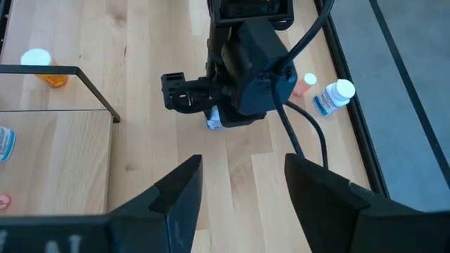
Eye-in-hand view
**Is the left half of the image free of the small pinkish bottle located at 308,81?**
yes

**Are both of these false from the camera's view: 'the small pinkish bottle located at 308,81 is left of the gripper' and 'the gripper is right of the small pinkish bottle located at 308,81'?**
yes

